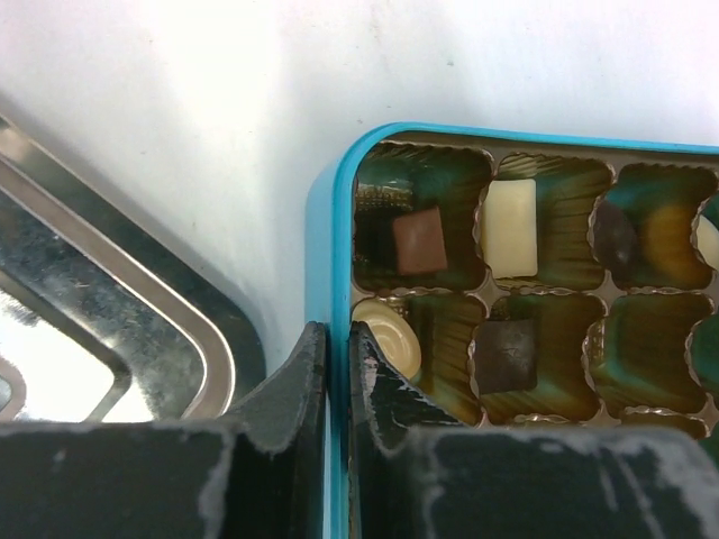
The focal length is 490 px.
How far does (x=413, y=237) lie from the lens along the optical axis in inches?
6.41

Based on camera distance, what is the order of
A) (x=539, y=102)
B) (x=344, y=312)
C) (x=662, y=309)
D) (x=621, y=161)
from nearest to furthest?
(x=344, y=312) → (x=621, y=161) → (x=662, y=309) → (x=539, y=102)

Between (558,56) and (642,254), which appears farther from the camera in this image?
(558,56)

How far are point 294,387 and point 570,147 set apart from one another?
11.4 centimetres

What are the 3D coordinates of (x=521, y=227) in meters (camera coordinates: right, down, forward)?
(0.056, -0.015, 0.170)

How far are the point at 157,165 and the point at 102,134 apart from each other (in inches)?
0.80

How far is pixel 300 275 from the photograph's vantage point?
18.0 cm

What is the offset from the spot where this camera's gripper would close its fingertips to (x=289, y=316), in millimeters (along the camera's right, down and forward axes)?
(-20, -2, 31)

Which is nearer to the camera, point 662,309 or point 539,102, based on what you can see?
point 662,309

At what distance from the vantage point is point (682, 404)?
183 millimetres

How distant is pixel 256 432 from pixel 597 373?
0.513 ft

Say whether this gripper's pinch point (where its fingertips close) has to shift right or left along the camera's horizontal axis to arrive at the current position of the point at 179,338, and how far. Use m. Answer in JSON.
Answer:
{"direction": "left", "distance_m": 0.058}

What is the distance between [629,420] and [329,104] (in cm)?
16.0

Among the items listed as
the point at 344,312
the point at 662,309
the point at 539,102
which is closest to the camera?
the point at 344,312

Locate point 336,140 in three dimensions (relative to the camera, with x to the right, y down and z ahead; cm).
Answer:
(-0.9, -4.8, 18.2)

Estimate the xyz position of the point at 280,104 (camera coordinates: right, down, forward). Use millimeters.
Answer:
(-29, -60, 176)

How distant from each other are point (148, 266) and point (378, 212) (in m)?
0.079

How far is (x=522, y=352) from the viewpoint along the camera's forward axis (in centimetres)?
17.3

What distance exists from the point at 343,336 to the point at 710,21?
9.12 inches

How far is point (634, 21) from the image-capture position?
21.3cm

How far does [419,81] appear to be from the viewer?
189 millimetres

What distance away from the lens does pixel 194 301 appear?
0.163 m

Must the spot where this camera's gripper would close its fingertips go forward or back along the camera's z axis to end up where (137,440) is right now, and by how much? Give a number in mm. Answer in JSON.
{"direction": "back", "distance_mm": 117}

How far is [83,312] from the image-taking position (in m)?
0.161

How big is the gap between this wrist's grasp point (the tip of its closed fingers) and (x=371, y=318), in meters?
0.016

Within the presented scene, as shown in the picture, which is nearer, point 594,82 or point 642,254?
point 642,254

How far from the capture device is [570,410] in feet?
0.567
